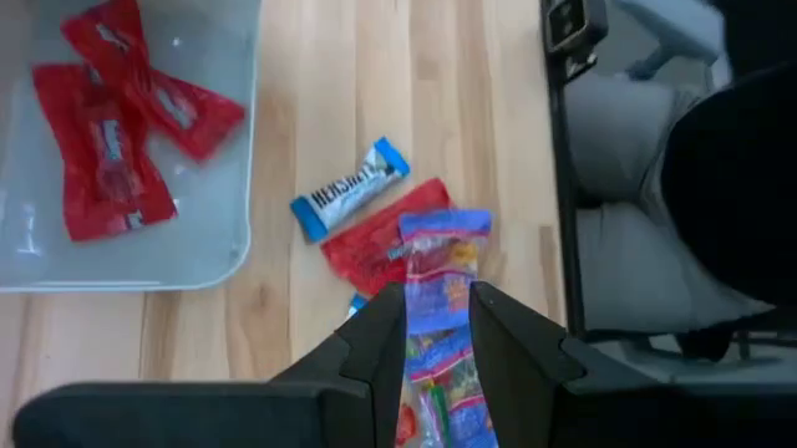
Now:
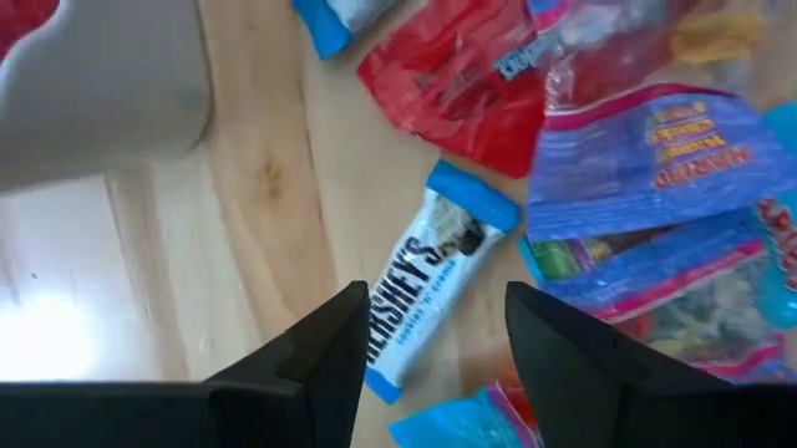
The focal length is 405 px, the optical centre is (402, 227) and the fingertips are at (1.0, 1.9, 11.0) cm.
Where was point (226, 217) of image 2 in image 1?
[227, 318]
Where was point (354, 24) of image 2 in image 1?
[330, 228]
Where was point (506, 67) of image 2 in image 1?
[390, 255]
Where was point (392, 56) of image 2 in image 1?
[340, 242]
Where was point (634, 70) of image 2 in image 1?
[439, 263]
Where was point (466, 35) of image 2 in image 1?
[374, 238]
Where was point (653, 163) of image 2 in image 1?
[447, 302]
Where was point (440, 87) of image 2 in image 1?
[361, 259]
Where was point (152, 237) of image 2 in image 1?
[168, 333]
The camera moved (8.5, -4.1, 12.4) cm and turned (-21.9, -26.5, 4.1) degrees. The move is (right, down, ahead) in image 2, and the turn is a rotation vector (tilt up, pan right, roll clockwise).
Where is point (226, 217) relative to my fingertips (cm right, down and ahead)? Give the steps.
In image 1: (227, 318)
Lens distortion: small
Corrected for the turn = (227, 318) rotated by (21.9, 26.5, -4.1) degrees = (428, 162)
Shift in x = 428 - 226 = 202 px
Pixels from centre = 428 - 402 = 26 px
Depth = (focal length * move right - pixels from centre * move ahead) / shift = (405 * 8.5 - 26 * 12.4) / 202 = (3442.5 - 322.4) / 202 = 3120.1 / 202 = 15.4 cm
Right of the camera = (x - centre x) * depth / focal length = (226 - 402) * 15.4 / 405 = -6.7 cm
Down from the camera = (y - centre y) * depth / focal length = (217 - 227) * 15.4 / 405 = -0.4 cm
Offset = (right, down, depth) - fingertips = (-6.7, -0.4, 15.4) - (1.0, 1.9, 11.0) = (-7.7, -2.3, 4.4) cm
Between the fingers? no
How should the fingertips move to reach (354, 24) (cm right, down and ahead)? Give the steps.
In image 1: (330, 228)
Lens distortion: small
Corrected for the turn = (330, 228) rotated by (21.9, 26.5, -4.1) degrees = (520, 59)
Shift in x = 520 - 354 = 166 px
Pixels from centre = 520 - 402 = 118 px
Depth = (focal length * move right - pixels from centre * move ahead) / shift = (405 * 8.5 - 118 * 12.4) / 166 = (3442.5 - 1463.2) / 166 = 1979.3 / 166 = 11.9 cm
Right of the camera = (x - centre x) * depth / focal length = (354 - 402) * 11.9 / 405 = -1.4 cm
Down from the camera = (y - centre y) * depth / focal length = (24 - 227) * 11.9 / 405 = -6.0 cm
Offset = (right, down, depth) - fingertips = (-1.4, -6.0, 11.9) - (1.0, 1.9, 11.0) = (-2.4, -7.9, 0.9) cm
Between the fingers? no
